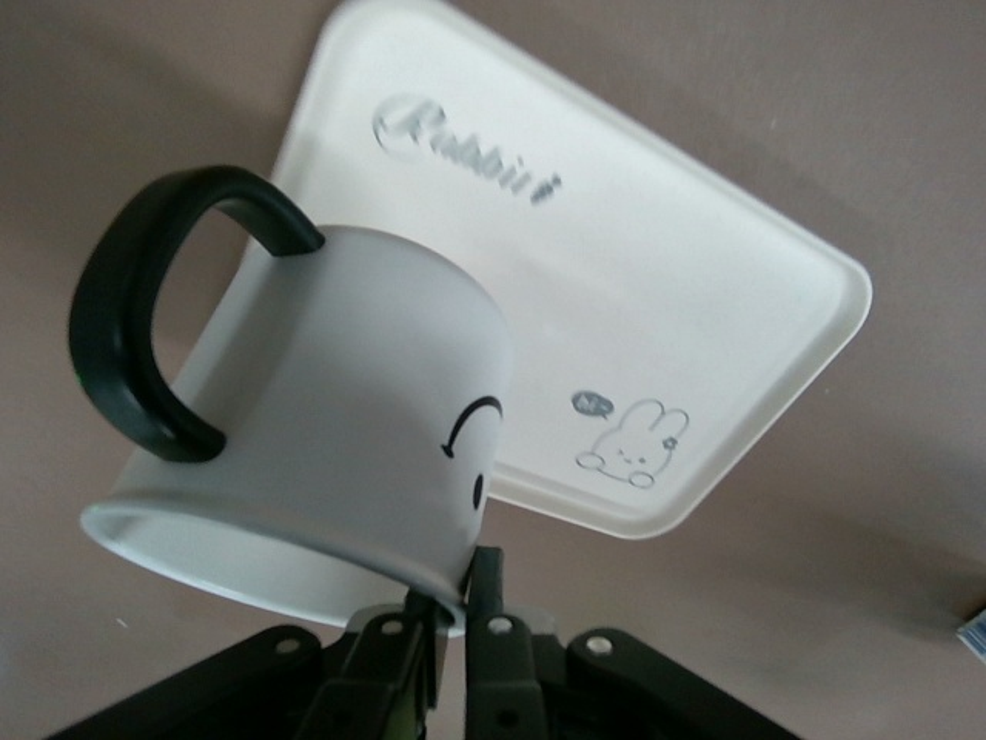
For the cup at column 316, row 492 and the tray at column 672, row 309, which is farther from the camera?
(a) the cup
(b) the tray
(b) the tray
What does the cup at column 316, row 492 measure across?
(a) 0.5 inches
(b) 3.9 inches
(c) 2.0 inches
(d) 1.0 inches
(b) 3.9 inches
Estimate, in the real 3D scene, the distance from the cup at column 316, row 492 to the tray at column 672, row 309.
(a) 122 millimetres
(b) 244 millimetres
(b) 244 millimetres
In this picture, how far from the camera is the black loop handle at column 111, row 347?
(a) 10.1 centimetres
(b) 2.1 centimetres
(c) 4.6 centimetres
(a) 10.1 centimetres
